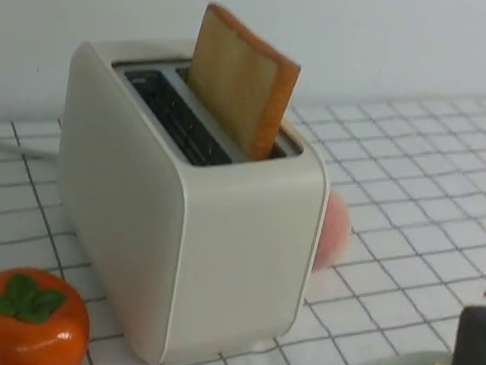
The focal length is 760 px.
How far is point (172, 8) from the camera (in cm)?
78.5
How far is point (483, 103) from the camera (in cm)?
103.9
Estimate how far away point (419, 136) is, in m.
0.927
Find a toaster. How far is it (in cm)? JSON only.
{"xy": [189, 240], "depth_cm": 47.0}
